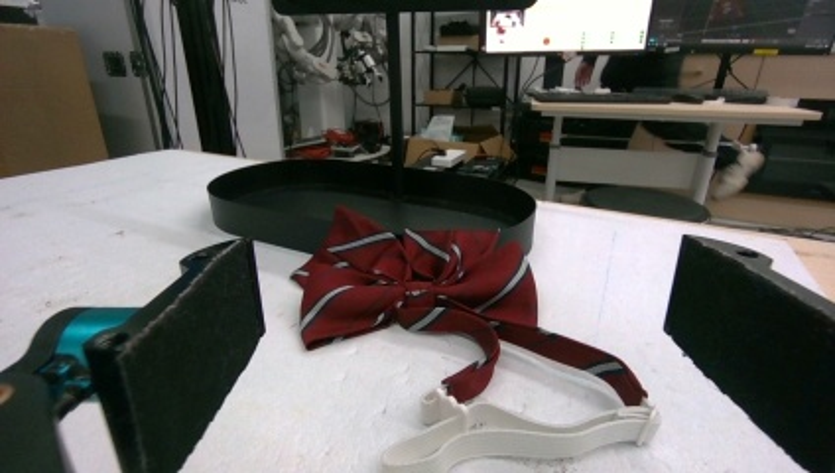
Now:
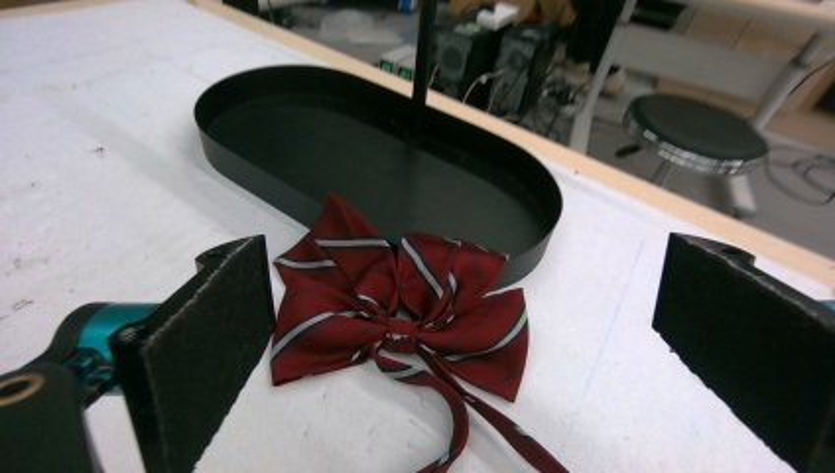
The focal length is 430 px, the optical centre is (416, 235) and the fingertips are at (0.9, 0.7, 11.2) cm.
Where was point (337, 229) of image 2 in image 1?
[347, 235]
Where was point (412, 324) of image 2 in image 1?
[428, 283]
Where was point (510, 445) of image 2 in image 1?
[542, 358]
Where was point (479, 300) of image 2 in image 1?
[483, 258]
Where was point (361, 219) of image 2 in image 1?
[367, 221]
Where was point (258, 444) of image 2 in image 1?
[300, 390]
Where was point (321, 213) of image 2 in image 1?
[331, 226]
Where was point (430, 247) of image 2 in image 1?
[430, 232]
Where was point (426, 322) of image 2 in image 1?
[440, 280]
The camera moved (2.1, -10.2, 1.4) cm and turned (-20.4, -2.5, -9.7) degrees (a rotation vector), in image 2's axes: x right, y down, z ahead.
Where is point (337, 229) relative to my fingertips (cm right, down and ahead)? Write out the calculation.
Match in image 1: (347, 235)
Lens distortion: small
With the camera's turn undone = (347, 235) rotated by (20.4, 2.5, 9.7) degrees = (377, 65)
Disparity in y = 65 - 229 = -164 px
Pixels from centre = 65 - 235 = -170 px
Depth = (focal length * move down - pixels from centre * move ahead) / disparity = (430 * (-10.2) - (-170) * 1.4) / (-164) = (-4386 - (-238)) / (-164) = -4148 / (-164) = 25.3 cm
Right of the camera = (x - centre x) * depth / focal length = (337 - 416) * 25.3 / 430 = -4.6 cm
Down from the camera = (y - centre y) * depth / focal length = (229 - 235) * 25.3 / 430 = -0.4 cm
From the fingertips = (right, down, depth) - fingertips = (-4.6, -0.4, 25.3) - (0.9, 0.7, 11.2) = (-5.5, -1.1, 14.1) cm
Between the fingers? no
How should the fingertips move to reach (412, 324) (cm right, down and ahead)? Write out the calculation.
Match in image 1: (428, 283)
Lens distortion: small
With the camera's turn undone = (428, 283) rotated by (20.4, 2.5, 9.7) degrees = (452, 131)
Disparity in y = 131 - 324 = -193 px
Pixels from centre = 131 - 235 = -104 px
Depth = (focal length * move down - pixels from centre * move ahead) / disparity = (430 * (-10.2) - (-104) * 1.4) / (-193) = (-4386 - (-145.6)) / (-193) = -4240.4 / (-193) = 22.0 cm
Right of the camera = (x - centre x) * depth / focal length = (412 - 416) * 22.0 / 430 = -0.2 cm
Down from the camera = (y - centre y) * depth / focal length = (324 - 235) * 22.0 / 430 = 4.6 cm
From the fingertips = (right, down, depth) - fingertips = (-0.2, 4.6, 22.0) - (0.9, 0.7, 11.2) = (-1.1, 3.9, 10.8) cm
Between the fingers? no
